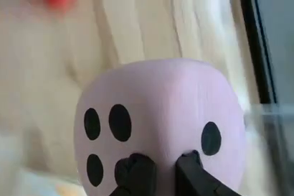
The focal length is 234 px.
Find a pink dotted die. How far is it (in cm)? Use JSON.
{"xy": [161, 136], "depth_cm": 10.0}
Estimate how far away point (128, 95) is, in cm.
11.4
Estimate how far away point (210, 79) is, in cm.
12.7
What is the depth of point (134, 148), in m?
0.11
